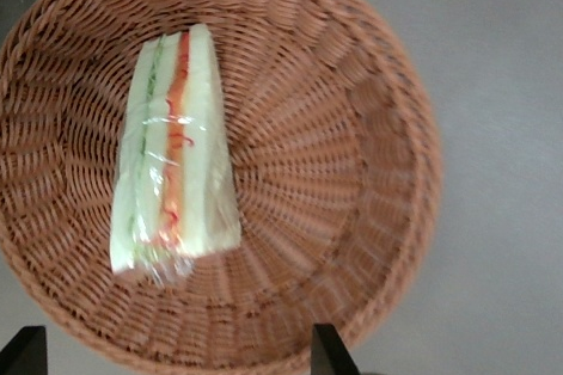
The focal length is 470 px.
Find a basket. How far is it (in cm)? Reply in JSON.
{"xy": [359, 93], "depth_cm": 29.9}
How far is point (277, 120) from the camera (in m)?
0.314
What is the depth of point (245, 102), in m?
0.314
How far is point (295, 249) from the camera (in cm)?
33.7
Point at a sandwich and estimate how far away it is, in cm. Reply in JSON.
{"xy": [172, 155], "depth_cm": 24.0}
